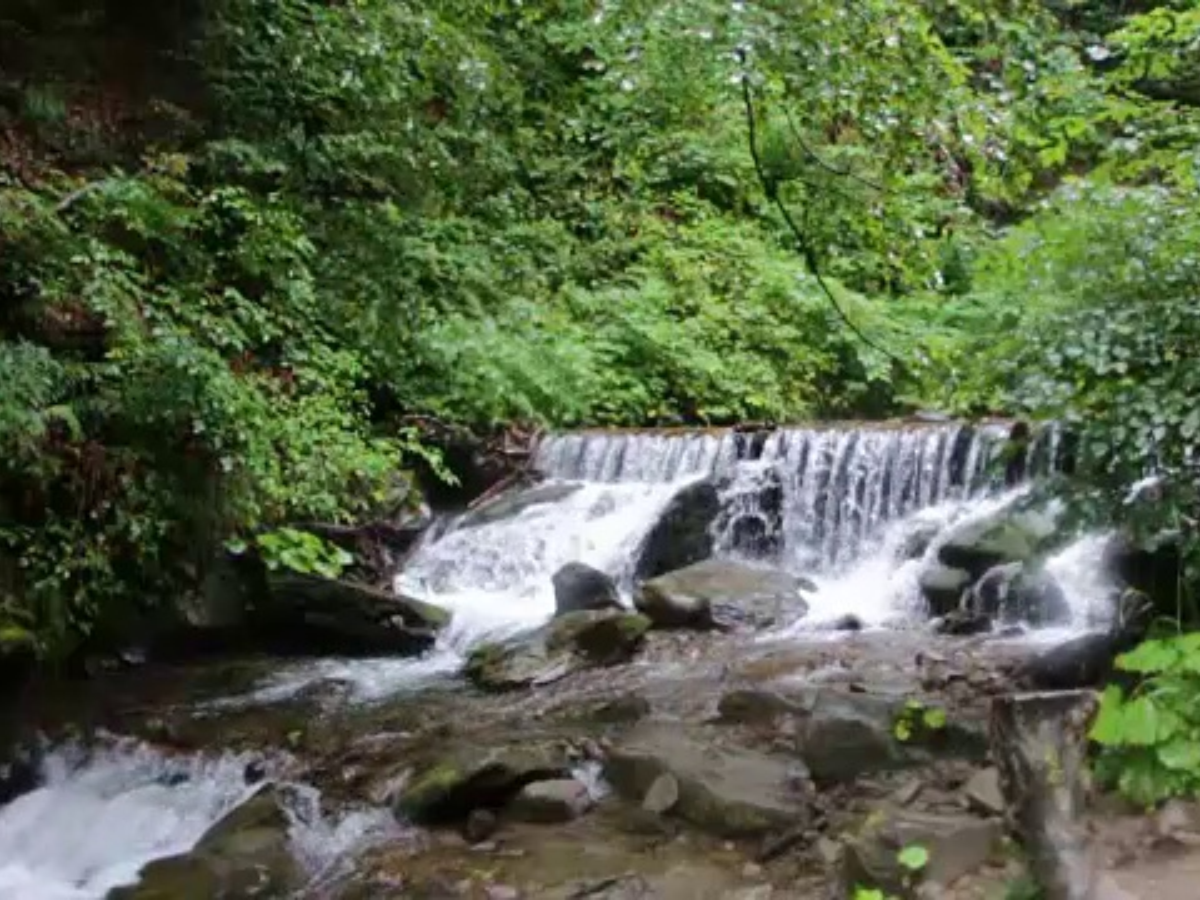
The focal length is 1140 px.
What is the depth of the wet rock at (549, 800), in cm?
501.6
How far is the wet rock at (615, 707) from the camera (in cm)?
644.1
